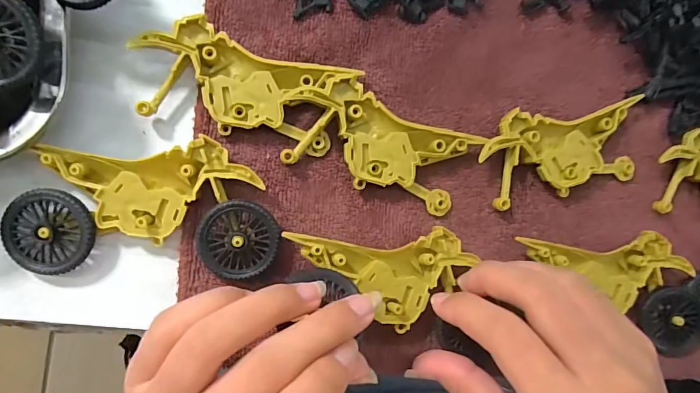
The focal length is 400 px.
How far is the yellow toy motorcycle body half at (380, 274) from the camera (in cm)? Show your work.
Edges: (303, 256), (478, 258)
Actual size: about 8.7 cm
Size in pixels = sqrt((478 - 303)^2 + (258 - 256)^2) = 175 px
Depth = focal length * actual size / size in pixels = 400 * 8.7 / 175 = 19.9 cm
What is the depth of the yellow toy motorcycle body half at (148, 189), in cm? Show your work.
Edges: (32, 146), (264, 189)
Actual size: about 11.0 cm
Size in pixels = sqrt((264 - 32)^2 + (189 - 146)^2) = 236 px
Depth = focal length * actual size / size in pixels = 400 * 11.0 / 236 = 18.6 cm
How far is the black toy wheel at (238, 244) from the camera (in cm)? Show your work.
Edges: (195, 237), (280, 237)
Actual size: about 4.1 cm
Size in pixels = 280 - 195 = 85 px
Depth = focal length * actual size / size in pixels = 400 * 4.1 / 85 = 19.3 cm
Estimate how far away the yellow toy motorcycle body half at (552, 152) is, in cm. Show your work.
Edges: (492, 205), (643, 95)
Actual size: about 10.5 cm
Size in pixels = sqrt((643 - 492)^2 + (205 - 95)^2) = 187 px
Depth = focal length * actual size / size in pixels = 400 * 10.5 / 187 = 22.5 cm
